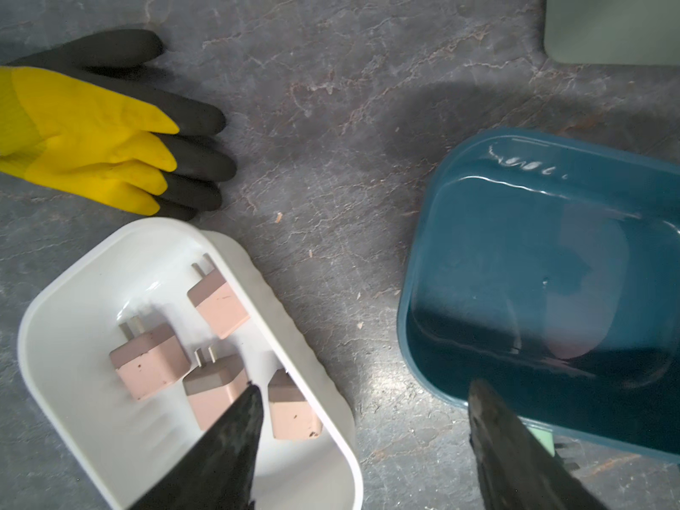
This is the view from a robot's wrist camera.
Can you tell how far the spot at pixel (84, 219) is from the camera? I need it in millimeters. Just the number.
268
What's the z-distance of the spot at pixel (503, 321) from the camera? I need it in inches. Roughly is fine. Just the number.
9
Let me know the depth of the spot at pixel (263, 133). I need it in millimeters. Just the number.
242
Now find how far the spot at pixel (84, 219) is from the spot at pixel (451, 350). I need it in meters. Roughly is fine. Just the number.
0.34
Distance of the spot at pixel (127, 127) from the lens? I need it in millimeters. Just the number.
226
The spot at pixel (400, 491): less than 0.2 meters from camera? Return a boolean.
false
